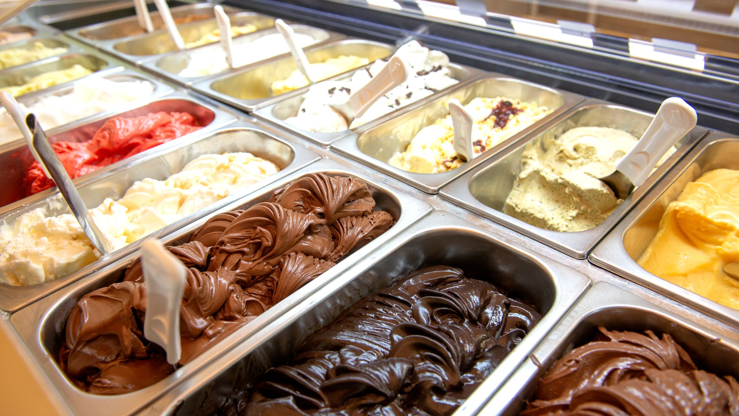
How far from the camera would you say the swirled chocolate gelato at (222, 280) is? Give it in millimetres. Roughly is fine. It's about 497 millimeters away.
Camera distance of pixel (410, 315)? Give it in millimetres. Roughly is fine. Somewhere near 517 millimeters.
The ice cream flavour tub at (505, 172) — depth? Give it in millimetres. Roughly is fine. 694 millimeters from the camera.
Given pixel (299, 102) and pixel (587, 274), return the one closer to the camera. That would be pixel (587, 274).
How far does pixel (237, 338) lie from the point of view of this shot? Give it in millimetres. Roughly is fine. About 460 millimeters from the camera.
